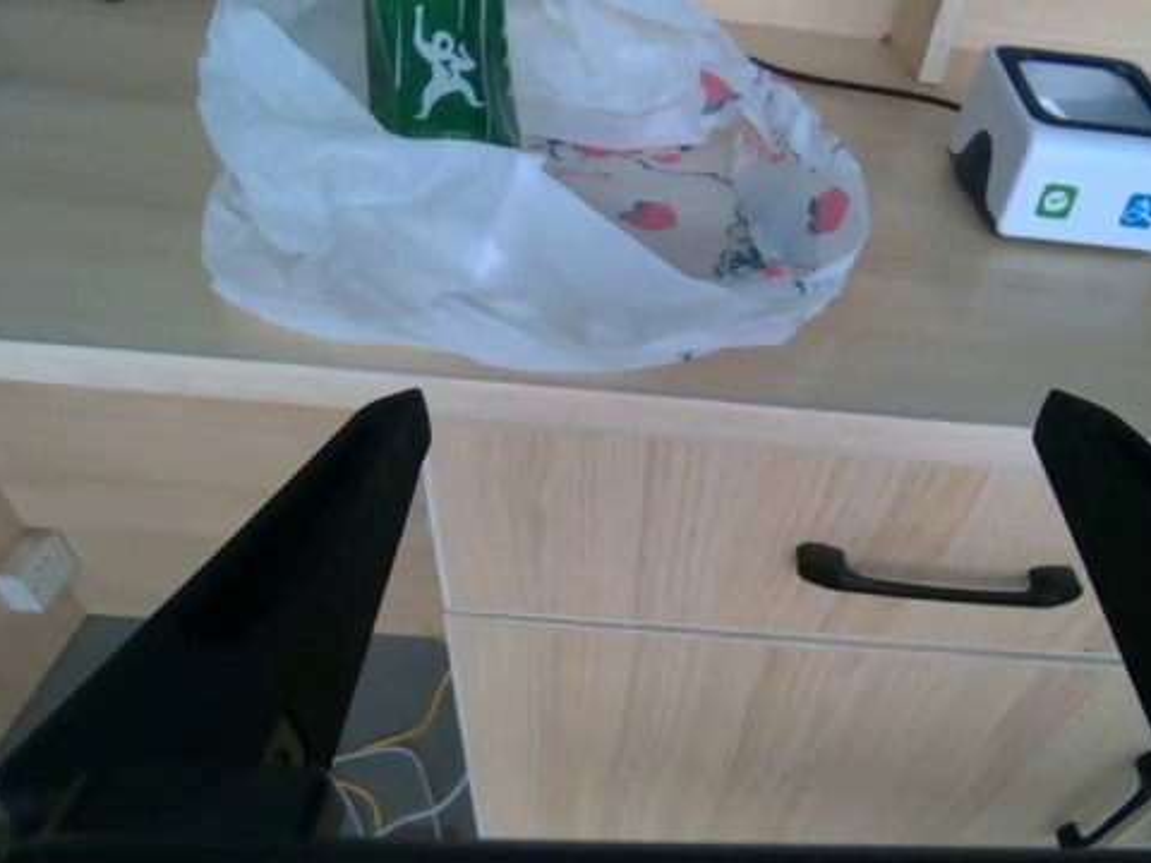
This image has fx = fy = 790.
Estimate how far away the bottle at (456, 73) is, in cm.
33.0
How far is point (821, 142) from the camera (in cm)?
37.7
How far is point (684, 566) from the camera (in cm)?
35.1
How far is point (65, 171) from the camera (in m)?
0.360
